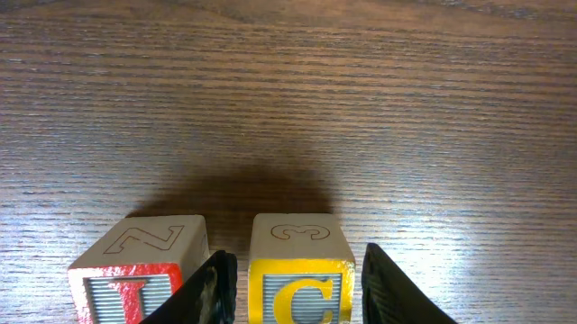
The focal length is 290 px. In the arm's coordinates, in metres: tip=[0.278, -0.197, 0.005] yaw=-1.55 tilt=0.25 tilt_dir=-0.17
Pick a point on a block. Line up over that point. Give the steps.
Block: at (301, 262)
Where the gripper would land: (285, 265)
Offset right in the image ≈ 0.003 m
Offset up in the image ≈ 0.010 m
Image right, in the arm's axes = (cos(yaw), sin(yaw)) = (cos(-1.55), sin(-1.55)) = (0.021, -1.000)
Image up, in the arm's axes = (-sin(yaw), cos(yaw)) = (1.000, 0.021)
Move = offset right × image right + offset up × image up = 0.003 × (0.021, -1.000) + 0.010 × (1.000, 0.021) = (0.010, -0.003) m
New position = tip + move = (0.278, -0.197) + (0.010, -0.003) = (0.288, -0.200) m
Distance to move = √(0.010² + (-0.003)²) = 0.010 m
Lined up to begin with (within 0.02 m)? 0.010 < 0.02, so yes
